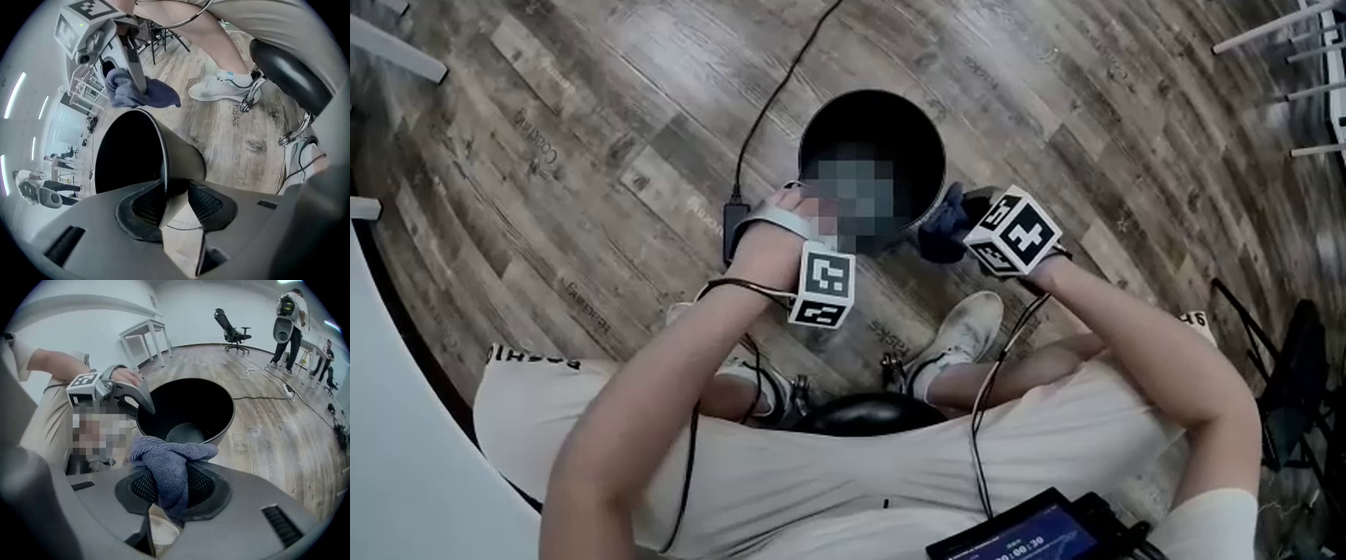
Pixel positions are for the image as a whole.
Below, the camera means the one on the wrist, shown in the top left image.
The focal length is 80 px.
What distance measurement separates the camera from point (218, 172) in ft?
0.853

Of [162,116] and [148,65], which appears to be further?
[148,65]

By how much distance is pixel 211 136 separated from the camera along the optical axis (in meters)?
0.306

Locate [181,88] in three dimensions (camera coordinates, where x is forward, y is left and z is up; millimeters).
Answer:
(457, -36, 318)

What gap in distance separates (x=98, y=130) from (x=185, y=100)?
1503mm

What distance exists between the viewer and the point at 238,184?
218 millimetres

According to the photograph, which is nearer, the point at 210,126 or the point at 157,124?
the point at 157,124

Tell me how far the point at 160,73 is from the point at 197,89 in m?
0.557

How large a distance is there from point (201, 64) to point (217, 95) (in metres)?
0.367

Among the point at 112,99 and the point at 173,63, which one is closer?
the point at 112,99

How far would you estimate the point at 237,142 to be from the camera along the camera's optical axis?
25.6cm

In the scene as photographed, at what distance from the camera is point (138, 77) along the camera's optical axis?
0.323 ft

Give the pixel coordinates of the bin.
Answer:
(175, 158)

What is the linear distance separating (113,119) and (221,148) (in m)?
1.085

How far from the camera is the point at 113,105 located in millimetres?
132

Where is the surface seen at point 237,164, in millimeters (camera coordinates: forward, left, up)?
(238, -211, -84)

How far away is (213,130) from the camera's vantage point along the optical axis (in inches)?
12.10

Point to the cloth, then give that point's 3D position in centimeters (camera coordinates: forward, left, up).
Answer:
[136,92], at (9.6, 5.2, 6.4)

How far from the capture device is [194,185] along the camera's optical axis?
3.28 inches
